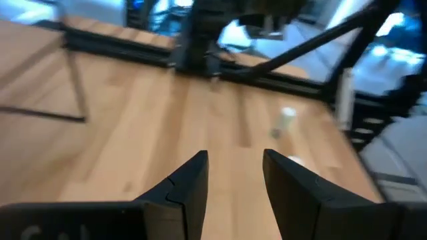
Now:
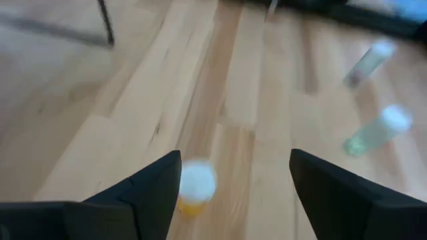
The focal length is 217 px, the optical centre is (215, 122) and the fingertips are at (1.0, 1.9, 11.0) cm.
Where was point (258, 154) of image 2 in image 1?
[210, 202]
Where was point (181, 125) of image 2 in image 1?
[146, 183]
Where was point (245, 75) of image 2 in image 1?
[195, 138]
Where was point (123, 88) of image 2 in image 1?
[97, 156]
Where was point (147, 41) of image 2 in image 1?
[116, 114]
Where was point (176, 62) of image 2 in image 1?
[140, 131]
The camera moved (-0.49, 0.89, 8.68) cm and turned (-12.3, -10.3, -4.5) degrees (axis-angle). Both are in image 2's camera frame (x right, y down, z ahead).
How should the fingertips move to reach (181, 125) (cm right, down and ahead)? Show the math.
In image 1: (146, 183)
Lens distortion: small
Without the rotation = (146, 183) rotated by (12.3, 10.3, 4.5) degrees = (186, 130)
Parallax in x = 186 − 181 = 5 px, too small to triangulate
Depth by eye ≈ 23.5 cm
Right of the camera = (x − centre x) × depth ÷ focal length = (181 − 215) × 23.5 ÷ 217 = -3.7 cm
Down from the camera = (y − centre y) × depth ÷ focal length = (125 − 122) × 23.5 ÷ 217 = 0.3 cm
From the fingertips = (right, down, depth) − fingertips = (-3.7, 0.3, 23.5) − (1.0, 1.9, 11.0) = (-4.7, -1.6, 12.5) cm
Would closing now pinch that exact spot? no
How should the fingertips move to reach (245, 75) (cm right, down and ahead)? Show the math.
In image 1: (195, 138)
Lens distortion: small
Without the rotation = (195, 138) rotated by (12.3, 10.3, 4.5) degrees = (235, 91)
Parallax in y = 91 − 75 = 16 px
Pixels from centre = 91 − 122 = -31 px
Depth = (focal length × move down − pixels from centre × move ahead) ÷ parallax = (217 × 0.89 − (-31) × 8.68) ÷ 16 = (193.13 − (-269.08)) ÷ 16 = 462.21 ÷ 16 = 28.9 cm
Right of the camera = (x − centre x) × depth ÷ focal length = (245 − 215) × 28.9 ÷ 217 = 4.0 cm
Down from the camera = (y − centre y) × depth ÷ focal length = (75 − 122) × 28.9 ÷ 217 = -6.3 cm
From the fingertips = (right, down, depth) − fingertips = (4.0, -6.3, 28.9) − (1.0, 1.9, 11.0) = (3.0, -8.2, 17.9) cm
Would closing now pinch that exact spot? no
